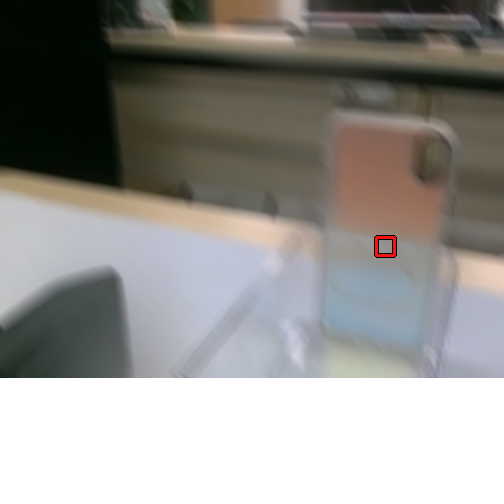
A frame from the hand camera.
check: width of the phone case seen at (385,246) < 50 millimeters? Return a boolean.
false

